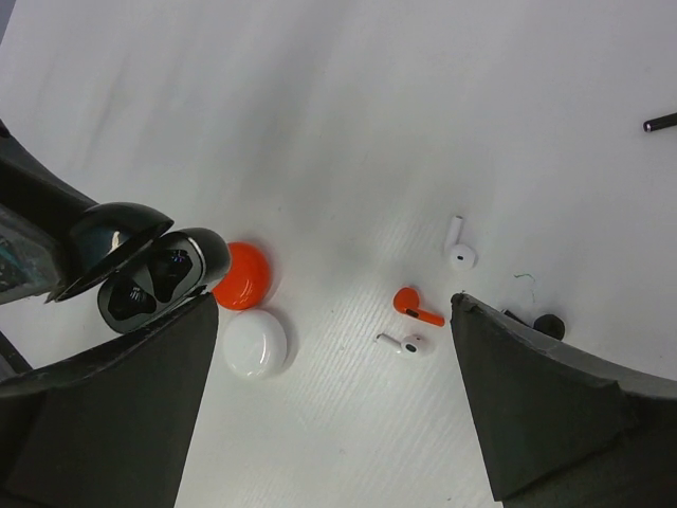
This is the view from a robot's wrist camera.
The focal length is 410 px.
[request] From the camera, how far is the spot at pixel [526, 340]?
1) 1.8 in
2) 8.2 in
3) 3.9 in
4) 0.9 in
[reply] 3)
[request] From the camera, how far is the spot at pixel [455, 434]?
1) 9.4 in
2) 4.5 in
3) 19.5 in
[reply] 1)
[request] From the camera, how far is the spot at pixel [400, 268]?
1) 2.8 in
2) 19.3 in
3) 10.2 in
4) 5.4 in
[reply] 3)
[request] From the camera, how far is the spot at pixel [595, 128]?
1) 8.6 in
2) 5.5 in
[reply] 1)
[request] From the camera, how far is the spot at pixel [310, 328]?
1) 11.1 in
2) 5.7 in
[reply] 1)
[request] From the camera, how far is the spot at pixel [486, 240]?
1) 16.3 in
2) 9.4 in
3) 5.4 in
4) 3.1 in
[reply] 2)
